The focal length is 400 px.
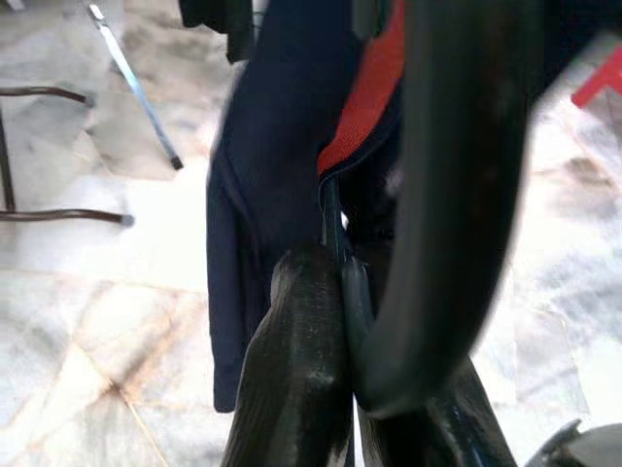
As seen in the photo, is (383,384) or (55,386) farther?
(55,386)

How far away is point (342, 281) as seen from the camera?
0.07 metres

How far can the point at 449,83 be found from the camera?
45mm

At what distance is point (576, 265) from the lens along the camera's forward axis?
90.9 centimetres

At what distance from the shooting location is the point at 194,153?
1000 mm

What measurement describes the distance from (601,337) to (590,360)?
0.06m

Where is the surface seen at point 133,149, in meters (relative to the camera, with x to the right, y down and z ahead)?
(-0.469, -0.216, 0.999)

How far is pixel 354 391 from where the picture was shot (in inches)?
2.59

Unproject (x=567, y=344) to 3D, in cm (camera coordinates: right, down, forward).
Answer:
(52.1, 23.1, 81.3)

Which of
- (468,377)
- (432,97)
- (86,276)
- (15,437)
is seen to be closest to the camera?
(432,97)

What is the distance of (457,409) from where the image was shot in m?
0.06

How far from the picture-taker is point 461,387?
2.54 inches

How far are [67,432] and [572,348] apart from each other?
982 millimetres

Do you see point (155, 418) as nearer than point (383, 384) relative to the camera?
No

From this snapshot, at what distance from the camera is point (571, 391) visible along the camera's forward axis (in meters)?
0.76

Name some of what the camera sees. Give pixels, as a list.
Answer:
- shirt (273, 146)

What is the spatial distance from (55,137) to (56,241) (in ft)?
1.05

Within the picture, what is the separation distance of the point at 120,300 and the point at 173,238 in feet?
0.55
